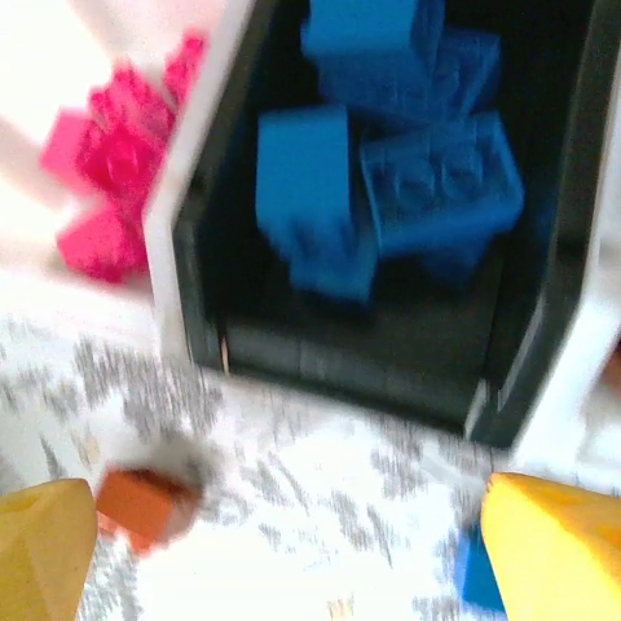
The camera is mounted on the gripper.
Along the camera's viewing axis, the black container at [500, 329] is 6.9 inches out.
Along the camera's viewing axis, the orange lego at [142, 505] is 7.5 inches out.
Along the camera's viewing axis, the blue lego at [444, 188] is 6.8 inches out.
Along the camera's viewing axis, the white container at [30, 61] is 9.0 inches out.
